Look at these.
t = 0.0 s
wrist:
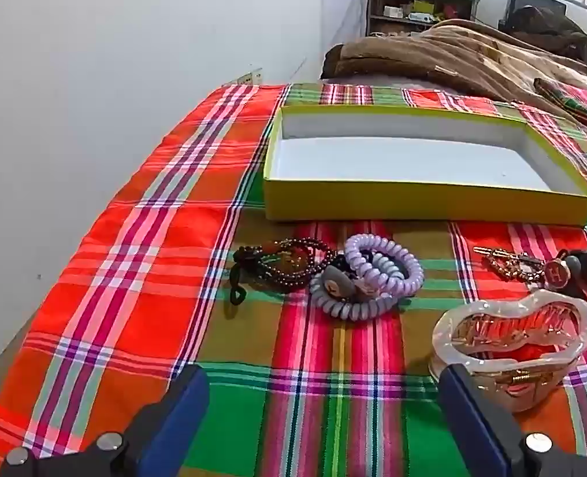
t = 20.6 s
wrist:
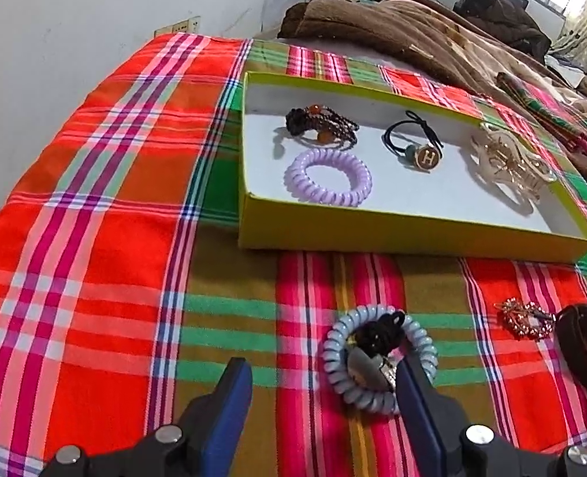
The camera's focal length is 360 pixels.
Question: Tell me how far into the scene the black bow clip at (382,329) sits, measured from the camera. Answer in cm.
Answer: 14.4

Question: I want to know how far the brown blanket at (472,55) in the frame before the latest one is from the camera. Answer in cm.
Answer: 67.4

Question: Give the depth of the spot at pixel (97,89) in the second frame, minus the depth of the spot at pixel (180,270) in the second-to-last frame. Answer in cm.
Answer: 3.9

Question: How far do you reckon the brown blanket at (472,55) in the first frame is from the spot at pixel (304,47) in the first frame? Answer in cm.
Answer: 107.1

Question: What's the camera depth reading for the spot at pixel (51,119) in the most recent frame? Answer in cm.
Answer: 71.8

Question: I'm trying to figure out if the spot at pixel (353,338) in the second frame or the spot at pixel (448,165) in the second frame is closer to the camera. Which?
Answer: spot at pixel (353,338) in the second frame

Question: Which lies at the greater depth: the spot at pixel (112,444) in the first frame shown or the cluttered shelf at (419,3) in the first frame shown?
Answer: cluttered shelf at (419,3) in the first frame shown

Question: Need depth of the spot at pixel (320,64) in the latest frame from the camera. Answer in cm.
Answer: 35.7

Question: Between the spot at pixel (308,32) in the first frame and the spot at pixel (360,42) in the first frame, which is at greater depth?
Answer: spot at pixel (308,32) in the first frame

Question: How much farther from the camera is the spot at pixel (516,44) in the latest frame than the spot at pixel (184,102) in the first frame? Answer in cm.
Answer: 64.3

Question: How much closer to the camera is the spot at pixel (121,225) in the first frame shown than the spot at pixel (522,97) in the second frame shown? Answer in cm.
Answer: 39.4

